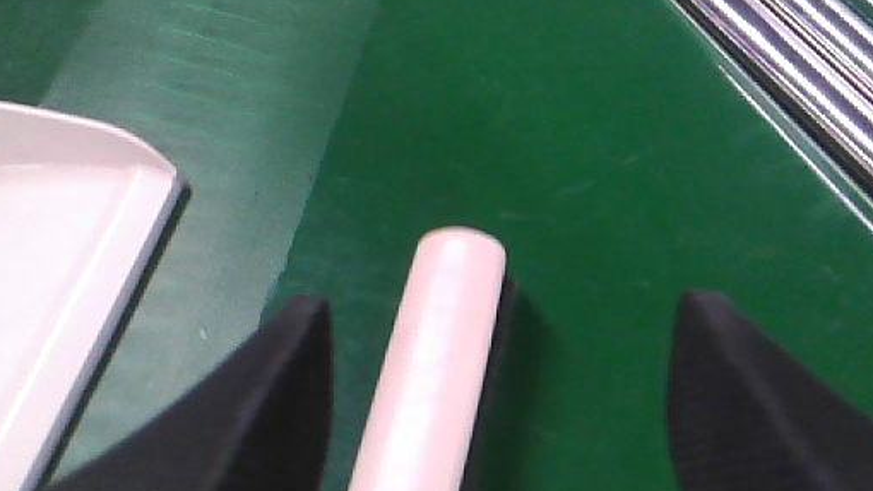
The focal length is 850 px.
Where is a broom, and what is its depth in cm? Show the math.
Pixel: (423, 411)
Edge pixels: (371, 398), (474, 423)
Size in pixels = √((474 − 371)² + (423 − 398)²) = 106 px
Physical size ≈ 4.0 cm
Depth = focal length × physical size / size in pixels = 850 × 4.0 / 106 = 32.1 cm
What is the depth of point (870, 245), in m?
0.41
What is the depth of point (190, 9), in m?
0.49
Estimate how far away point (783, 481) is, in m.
0.08
